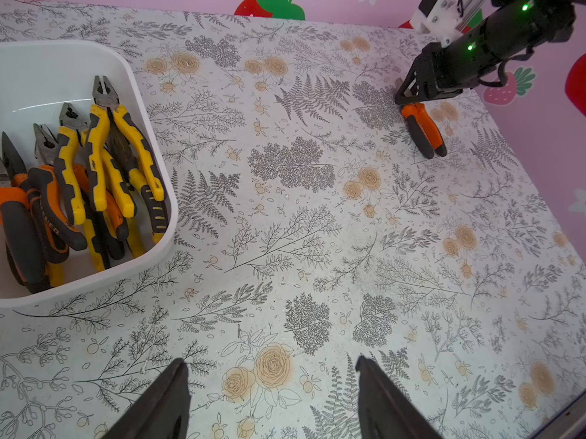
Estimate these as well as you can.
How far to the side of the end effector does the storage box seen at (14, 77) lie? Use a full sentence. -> To be in line with the storage box seen at (14, 77), the fingertips should slide 0.268 m to the left.
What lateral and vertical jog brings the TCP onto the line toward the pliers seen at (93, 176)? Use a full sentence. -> To aim the arm at the pliers seen at (93, 176), jog it 0.166 m to the left and 0.027 m up.
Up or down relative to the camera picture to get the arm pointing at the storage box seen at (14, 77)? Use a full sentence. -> To face the storage box seen at (14, 77) head-on, the arm should shift in its camera frame up.
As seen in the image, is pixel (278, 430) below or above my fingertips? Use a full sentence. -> In the image, pixel (278, 430) is below the fingertips.
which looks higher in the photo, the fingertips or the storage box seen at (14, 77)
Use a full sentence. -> The storage box seen at (14, 77) is higher in the photo.
